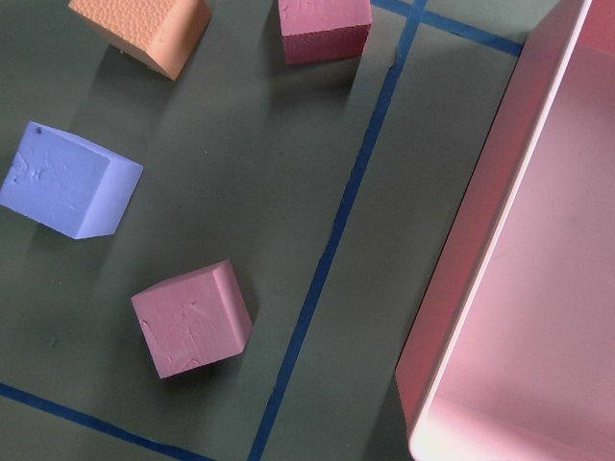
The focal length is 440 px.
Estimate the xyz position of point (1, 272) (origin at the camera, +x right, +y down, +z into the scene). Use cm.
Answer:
(-24.8, 3.5, 35.8)

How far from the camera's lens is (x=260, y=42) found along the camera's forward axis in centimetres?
34.8

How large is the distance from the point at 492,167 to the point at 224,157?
0.652 feet

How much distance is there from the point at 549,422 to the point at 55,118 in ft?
1.521

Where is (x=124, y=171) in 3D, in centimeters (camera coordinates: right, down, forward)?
(-13.4, -4.2, 32.3)

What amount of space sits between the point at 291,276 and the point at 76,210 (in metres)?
0.161

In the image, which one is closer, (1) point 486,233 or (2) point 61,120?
(1) point 486,233

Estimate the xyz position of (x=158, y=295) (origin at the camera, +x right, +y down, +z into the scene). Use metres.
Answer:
(-0.101, 0.045, 0.299)

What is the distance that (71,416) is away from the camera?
36.2cm

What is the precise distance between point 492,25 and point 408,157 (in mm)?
121

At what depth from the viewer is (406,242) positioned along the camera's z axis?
353 mm

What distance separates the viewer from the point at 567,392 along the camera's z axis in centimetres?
35.5

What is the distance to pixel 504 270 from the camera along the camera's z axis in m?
0.351

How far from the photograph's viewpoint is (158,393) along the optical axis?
14.19 inches

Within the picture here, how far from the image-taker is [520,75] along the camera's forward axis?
12.76 inches

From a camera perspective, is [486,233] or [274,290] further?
[274,290]

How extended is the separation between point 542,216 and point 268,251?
8.57 inches

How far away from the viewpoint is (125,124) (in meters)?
0.351

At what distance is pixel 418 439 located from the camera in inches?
10.76

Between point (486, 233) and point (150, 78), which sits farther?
point (150, 78)

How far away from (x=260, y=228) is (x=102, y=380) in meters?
0.179
